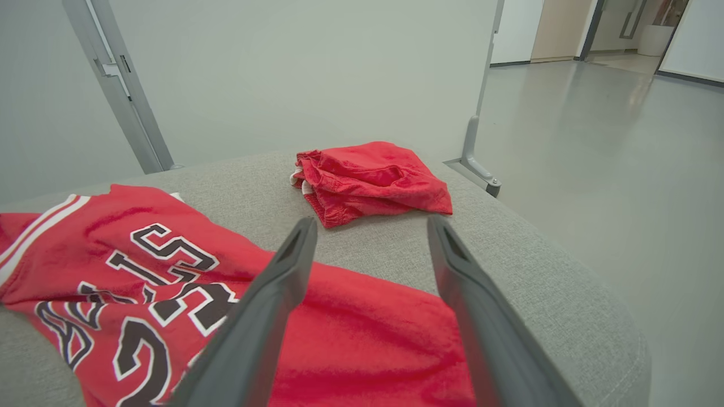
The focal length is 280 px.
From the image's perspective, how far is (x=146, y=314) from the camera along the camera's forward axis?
0.554 feet

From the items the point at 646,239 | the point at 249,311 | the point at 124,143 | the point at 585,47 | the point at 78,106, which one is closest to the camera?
the point at 249,311

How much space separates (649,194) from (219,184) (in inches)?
61.24

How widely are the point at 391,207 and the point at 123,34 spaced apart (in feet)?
2.26

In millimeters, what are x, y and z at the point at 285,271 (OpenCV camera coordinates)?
(-22, 20, 82)

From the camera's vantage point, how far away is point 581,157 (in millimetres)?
1371

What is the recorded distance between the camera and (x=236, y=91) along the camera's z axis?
0.69 metres

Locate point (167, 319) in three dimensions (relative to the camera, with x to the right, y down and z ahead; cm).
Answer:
(-11.7, 7.0, 16.6)

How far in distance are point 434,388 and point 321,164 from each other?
0.20 meters

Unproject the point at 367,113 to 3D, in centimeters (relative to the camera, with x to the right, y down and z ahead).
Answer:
(2.0, -27.5, 85.4)

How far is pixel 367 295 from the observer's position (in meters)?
0.18

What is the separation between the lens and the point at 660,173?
1.22 metres

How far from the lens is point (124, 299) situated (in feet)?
0.64

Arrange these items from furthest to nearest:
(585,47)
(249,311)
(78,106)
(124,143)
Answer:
(585,47)
(124,143)
(78,106)
(249,311)

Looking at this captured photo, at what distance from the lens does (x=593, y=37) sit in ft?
11.24

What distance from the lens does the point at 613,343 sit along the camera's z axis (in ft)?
0.68

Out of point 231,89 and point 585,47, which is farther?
point 585,47

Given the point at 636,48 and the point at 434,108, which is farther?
the point at 636,48

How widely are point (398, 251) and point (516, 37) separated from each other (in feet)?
12.70

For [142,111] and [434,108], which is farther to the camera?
[434,108]

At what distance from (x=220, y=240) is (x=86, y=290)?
0.10 meters

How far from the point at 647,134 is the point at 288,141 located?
2.06m

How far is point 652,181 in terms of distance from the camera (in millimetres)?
1182
